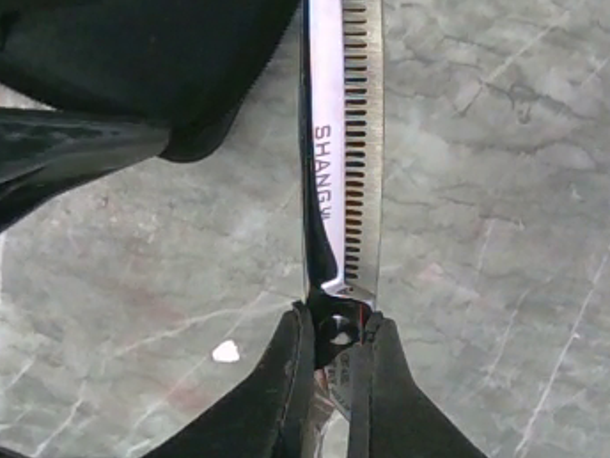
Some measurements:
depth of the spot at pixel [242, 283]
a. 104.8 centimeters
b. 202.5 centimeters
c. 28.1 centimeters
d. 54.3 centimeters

c

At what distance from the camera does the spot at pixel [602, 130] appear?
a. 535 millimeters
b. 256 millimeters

b

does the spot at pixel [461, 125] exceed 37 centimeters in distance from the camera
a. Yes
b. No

b

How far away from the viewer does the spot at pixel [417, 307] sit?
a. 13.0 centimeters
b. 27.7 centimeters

b

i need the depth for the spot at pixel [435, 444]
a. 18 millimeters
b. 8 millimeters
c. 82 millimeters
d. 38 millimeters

c

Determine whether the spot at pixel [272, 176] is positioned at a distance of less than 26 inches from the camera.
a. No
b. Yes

b

